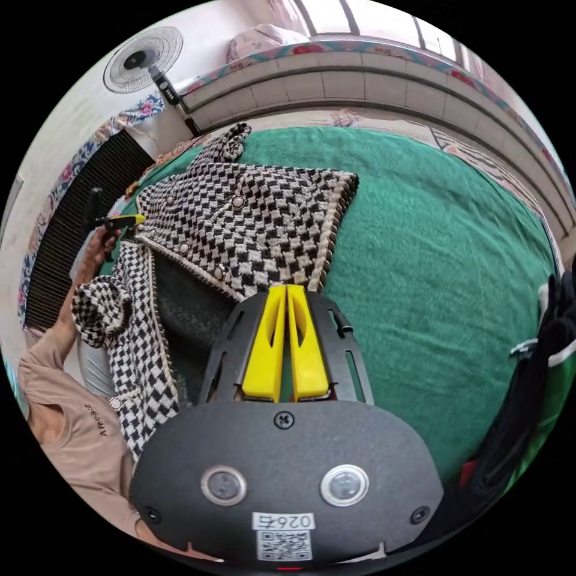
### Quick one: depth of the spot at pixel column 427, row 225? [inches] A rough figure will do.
The depth is 24 in.

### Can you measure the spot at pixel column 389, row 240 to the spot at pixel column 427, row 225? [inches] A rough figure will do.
~10 in

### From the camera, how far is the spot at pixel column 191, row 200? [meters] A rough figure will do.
About 1.00 m.

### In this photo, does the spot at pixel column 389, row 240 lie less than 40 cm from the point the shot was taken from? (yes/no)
no

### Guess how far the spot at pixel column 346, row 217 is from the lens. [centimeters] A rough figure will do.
The depth is 74 cm.

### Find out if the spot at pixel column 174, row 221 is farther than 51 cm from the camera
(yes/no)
yes

